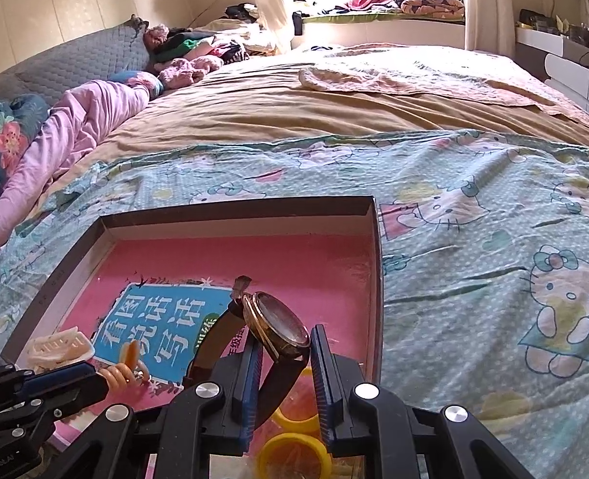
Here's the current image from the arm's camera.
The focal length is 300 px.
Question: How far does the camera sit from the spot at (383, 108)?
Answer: 48 cm

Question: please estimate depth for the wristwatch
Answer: 11 cm

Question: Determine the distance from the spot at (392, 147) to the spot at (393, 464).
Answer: 37 cm

